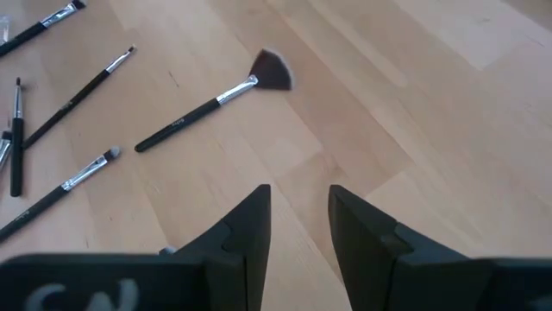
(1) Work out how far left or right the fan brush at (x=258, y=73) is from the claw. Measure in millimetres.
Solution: For the fingers to line up with the fan brush at (x=258, y=73), the hand should shift 25 millimetres to the left.
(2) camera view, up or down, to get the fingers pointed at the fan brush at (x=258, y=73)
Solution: For the fingers to point right at the fan brush at (x=258, y=73), the wrist-cam view says move up.
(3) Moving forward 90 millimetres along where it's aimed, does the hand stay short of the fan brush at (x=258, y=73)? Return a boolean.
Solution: true
